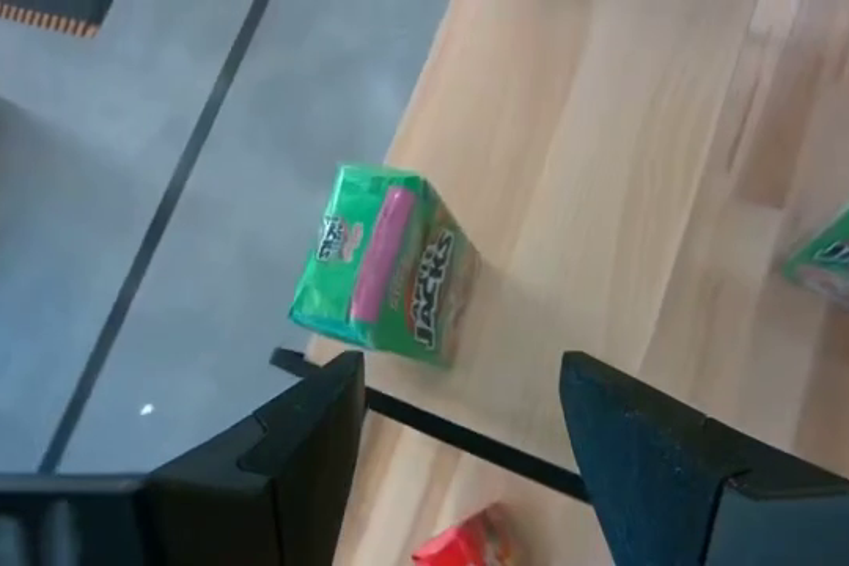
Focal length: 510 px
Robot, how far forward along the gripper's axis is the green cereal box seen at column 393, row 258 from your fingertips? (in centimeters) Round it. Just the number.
10
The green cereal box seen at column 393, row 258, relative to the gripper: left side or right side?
left
